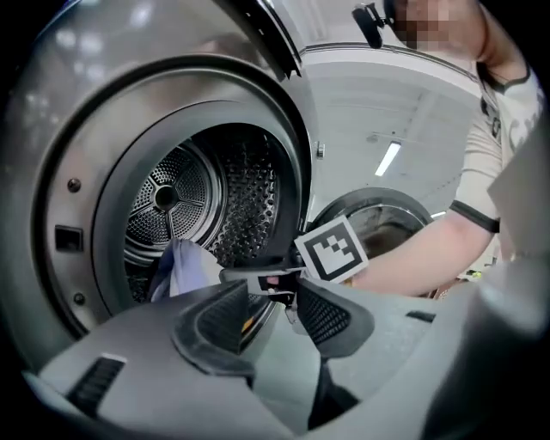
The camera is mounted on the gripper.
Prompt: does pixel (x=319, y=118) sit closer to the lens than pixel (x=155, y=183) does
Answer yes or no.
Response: no

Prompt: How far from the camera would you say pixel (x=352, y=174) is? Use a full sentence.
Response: In this image, the depth of pixel (x=352, y=174) is roughly 3.52 m.

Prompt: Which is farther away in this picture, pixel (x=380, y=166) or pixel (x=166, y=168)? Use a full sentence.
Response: Of the two, pixel (x=380, y=166) and pixel (x=166, y=168), the farther is pixel (x=380, y=166).

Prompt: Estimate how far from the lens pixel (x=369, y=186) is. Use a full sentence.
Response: The camera is separated from pixel (x=369, y=186) by 3.71 m.

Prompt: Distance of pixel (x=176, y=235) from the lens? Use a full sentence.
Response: The estimated depth of pixel (x=176, y=235) from the camera is 0.47 m.

